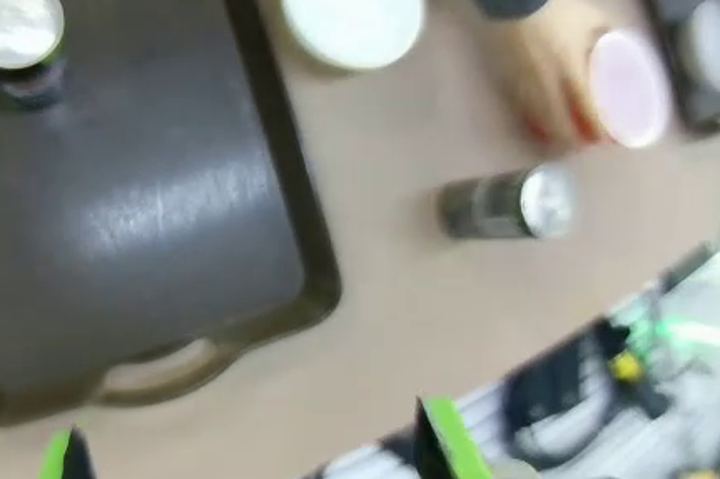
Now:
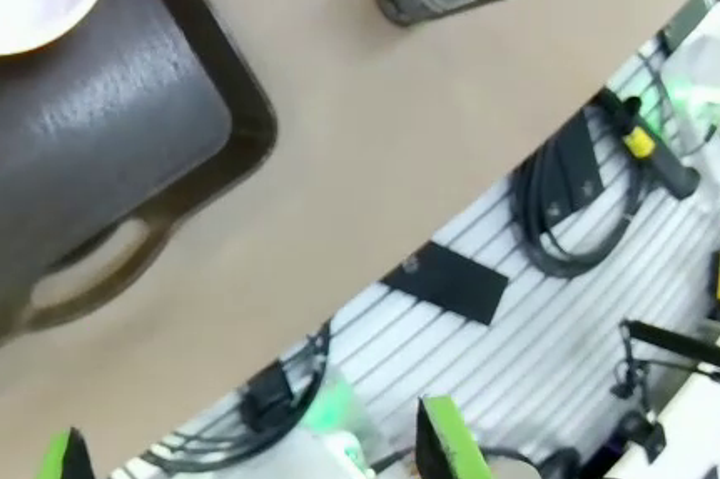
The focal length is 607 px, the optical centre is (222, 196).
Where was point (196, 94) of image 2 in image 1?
[281, 250]
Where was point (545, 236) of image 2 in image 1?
[524, 429]
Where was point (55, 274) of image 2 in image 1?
[129, 365]
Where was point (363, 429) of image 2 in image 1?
out of view
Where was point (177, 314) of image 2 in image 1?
[218, 425]
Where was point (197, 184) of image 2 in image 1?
[266, 325]
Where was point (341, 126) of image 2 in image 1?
[386, 305]
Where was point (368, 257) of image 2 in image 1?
[385, 413]
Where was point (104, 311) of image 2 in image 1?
[159, 407]
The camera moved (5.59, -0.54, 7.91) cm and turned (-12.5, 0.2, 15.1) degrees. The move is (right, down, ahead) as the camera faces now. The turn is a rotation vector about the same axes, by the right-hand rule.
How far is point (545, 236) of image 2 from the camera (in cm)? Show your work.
Match in image 1: (524, 429)
Lens distortion: too large to triangulate
Estimated depth ≈ 62.8 cm
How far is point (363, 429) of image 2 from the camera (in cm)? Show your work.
Match in image 1: out of view, so can't triangulate
Estimated depth ≈ 57.3 cm
